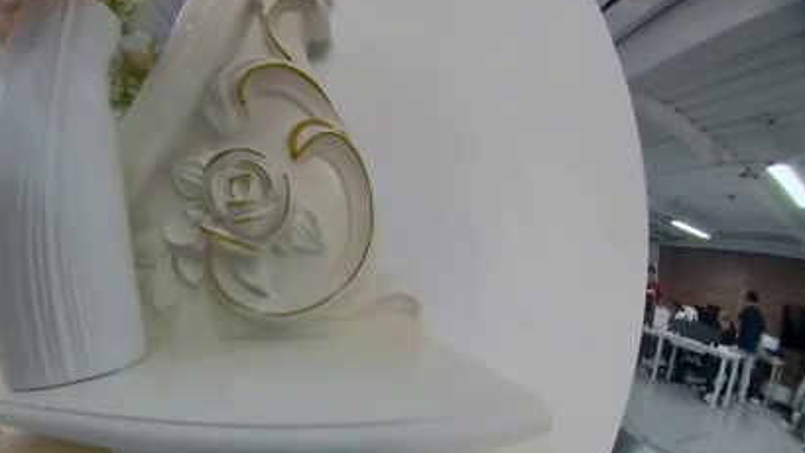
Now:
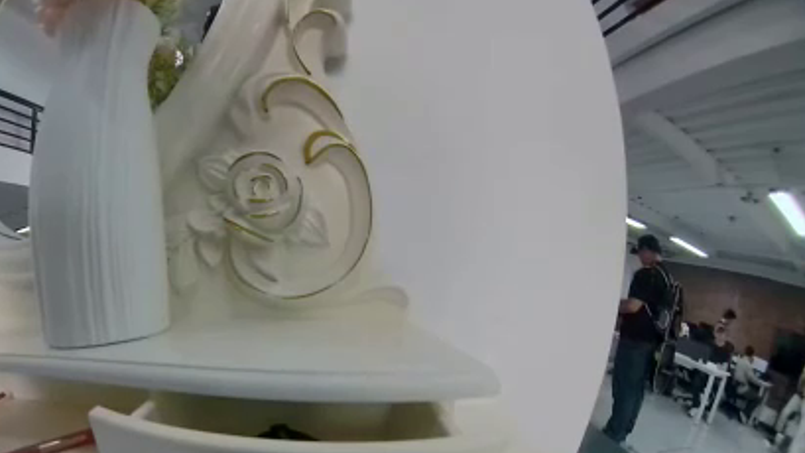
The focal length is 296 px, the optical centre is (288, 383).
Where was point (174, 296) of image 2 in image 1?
[154, 319]
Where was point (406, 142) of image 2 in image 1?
[406, 127]
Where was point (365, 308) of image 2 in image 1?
[370, 321]
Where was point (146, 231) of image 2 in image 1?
[107, 249]
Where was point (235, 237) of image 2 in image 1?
[216, 248]
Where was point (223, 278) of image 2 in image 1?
[206, 296]
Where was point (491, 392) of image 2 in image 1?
[540, 431]
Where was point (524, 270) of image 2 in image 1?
[548, 266]
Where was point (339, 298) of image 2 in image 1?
[340, 311]
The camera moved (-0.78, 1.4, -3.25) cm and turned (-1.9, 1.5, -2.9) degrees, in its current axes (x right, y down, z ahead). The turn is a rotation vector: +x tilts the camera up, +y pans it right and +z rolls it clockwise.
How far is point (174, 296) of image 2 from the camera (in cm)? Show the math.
In image 1: (154, 319)
Lens distortion: small
With the camera's turn undone = (154, 319) rotated by (1.9, -1.5, 2.9) degrees = (147, 301)
Disparity in x = 147 − 174 = -27 px
Pixels from centre = 147 − 288 = -141 px
Depth = (focal length × move right − pixels from centre × move ahead) / disparity = (296 × (-0.78) − (-141) × (-3.25)) / (-27) = (-230.88 − 458.25) / (-27) = -689.13 / (-27) = 25.5 cm
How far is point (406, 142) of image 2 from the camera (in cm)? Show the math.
In image 1: (406, 127)
Lens distortion: too large to triangulate
Estimated depth ≈ 18.5 cm
